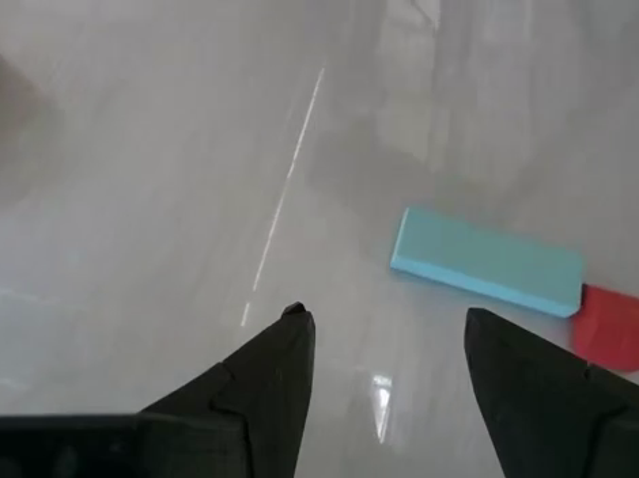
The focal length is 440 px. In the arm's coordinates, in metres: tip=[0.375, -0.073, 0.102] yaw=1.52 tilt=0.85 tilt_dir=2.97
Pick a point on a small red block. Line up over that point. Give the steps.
Small red block: at (615, 321)
Where the gripper would land: (346, 393)
Offset right in the picture: about 0.120 m
Offset up in the picture: about 0.030 m
Picture right, in the arm's axes = (cos(yaw), sin(yaw)) = (cos(1.52), sin(1.52)) = (0.051, 0.999)
Picture up, in the arm's axes = (-sin(yaw), cos(yaw)) = (-0.999, 0.051)
Move = offset right * picture right + offset up * picture up = 0.120 * (0.051, 0.999) + 0.030 * (-0.999, 0.051) = (-0.024, 0.121) m
Target = tip + move = (0.375, -0.073) + (-0.024, 0.121) = (0.351, 0.048) m
Distance to move = sqrt((-0.024)^2 + 0.121^2) = 0.123 m
Lined up already (within 0.02 m)? 0.123 >= 0.02, so no
